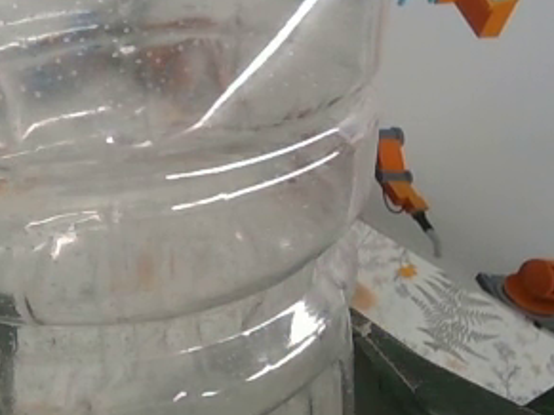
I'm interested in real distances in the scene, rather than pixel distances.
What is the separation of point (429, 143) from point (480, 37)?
0.14 meters

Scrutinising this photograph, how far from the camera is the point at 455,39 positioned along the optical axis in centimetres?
85.1

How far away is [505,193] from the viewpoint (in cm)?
90.1

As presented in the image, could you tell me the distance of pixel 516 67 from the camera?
0.83m

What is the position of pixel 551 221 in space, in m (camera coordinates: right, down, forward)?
(0.302, 0.016, 0.890)

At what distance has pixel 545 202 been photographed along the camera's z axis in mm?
884

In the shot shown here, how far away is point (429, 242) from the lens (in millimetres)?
975

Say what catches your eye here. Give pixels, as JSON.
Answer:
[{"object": "clear bottle", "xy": [130, 139]}]

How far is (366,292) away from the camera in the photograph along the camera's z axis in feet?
2.72

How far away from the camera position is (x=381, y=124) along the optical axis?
3.076 feet

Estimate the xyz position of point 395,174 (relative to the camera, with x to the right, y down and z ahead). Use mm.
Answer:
(142, -41, 958)

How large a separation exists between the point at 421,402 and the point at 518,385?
74.7 centimetres

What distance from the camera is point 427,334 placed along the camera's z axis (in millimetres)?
807

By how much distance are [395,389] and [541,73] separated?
31.01 inches
